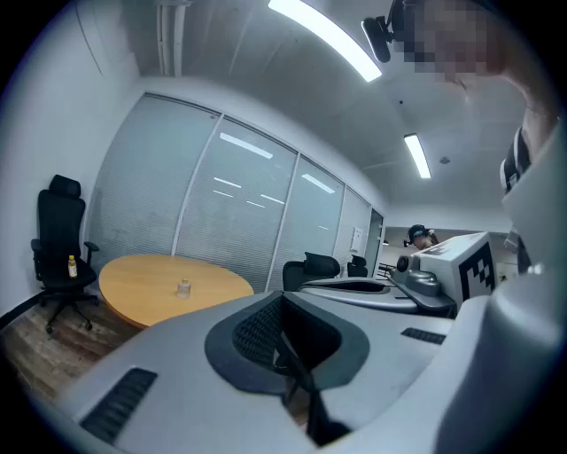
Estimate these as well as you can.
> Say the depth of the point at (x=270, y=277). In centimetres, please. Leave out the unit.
162.3
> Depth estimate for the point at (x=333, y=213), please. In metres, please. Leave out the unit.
2.143
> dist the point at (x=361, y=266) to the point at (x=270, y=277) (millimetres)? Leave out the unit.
1478
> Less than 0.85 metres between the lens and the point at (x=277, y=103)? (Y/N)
N
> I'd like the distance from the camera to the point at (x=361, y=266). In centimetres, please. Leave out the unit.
198.0
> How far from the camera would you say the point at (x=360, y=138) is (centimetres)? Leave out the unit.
232.8
